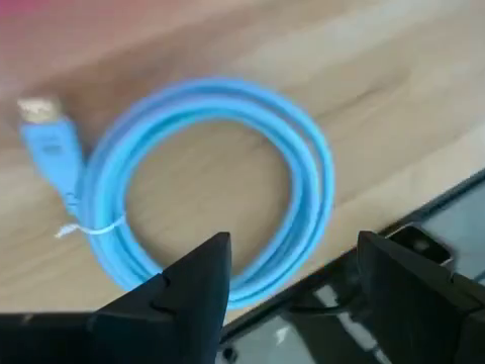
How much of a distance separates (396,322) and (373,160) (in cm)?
16.0

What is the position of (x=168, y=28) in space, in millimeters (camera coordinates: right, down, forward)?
(-34, -71, 154)

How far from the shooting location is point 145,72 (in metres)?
0.158

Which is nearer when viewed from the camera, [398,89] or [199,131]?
[199,131]

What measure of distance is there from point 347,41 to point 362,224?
12.9cm

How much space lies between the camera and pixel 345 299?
0.249 m

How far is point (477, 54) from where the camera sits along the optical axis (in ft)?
0.713

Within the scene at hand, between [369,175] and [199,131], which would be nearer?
[199,131]

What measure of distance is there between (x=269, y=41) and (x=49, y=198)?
136mm

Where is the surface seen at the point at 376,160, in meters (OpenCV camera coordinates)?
(0.093, -0.015, 0.223)

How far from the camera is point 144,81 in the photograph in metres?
0.159

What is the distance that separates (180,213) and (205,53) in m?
0.088

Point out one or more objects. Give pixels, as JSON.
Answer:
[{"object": "cable", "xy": [313, 173]}]

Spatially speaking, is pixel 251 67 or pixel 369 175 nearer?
pixel 251 67

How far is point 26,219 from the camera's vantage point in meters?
0.165

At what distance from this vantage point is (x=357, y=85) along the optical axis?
19.6 centimetres

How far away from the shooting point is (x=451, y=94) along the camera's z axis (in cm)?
22.3

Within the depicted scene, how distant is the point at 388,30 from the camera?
0.623 ft
